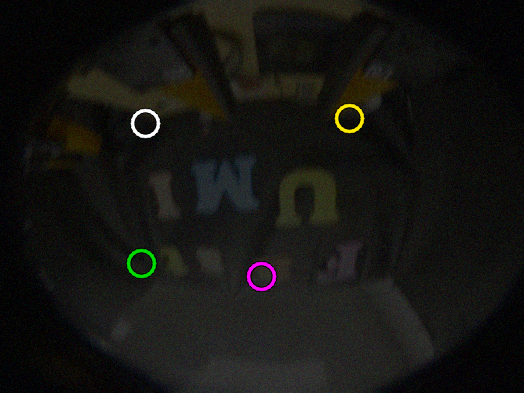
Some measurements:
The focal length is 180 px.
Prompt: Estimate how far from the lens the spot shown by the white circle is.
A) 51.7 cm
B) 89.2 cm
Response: B

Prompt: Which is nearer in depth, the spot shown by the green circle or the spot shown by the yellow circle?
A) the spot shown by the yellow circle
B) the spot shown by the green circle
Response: A

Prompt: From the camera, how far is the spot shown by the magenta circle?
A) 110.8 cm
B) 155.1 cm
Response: A

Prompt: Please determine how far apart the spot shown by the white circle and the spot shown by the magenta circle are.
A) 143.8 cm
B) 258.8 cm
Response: A

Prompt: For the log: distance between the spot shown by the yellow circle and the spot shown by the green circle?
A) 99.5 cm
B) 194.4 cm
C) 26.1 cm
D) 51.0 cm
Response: B

